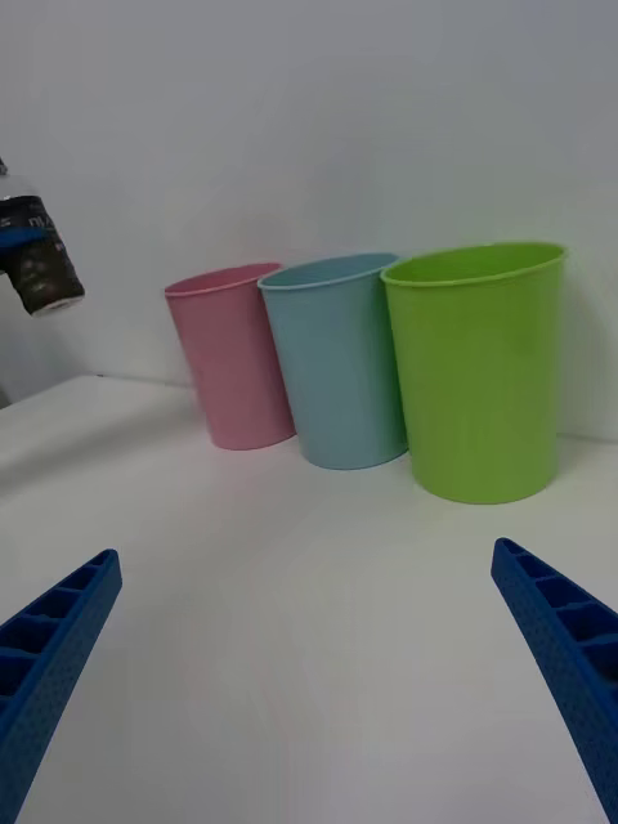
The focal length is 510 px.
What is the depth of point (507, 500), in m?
0.48
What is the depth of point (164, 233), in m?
0.78
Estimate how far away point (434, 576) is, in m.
0.42
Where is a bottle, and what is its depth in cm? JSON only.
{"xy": [36, 258], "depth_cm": 45.9}
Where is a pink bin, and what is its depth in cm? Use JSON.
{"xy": [233, 354], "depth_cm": 61.8}
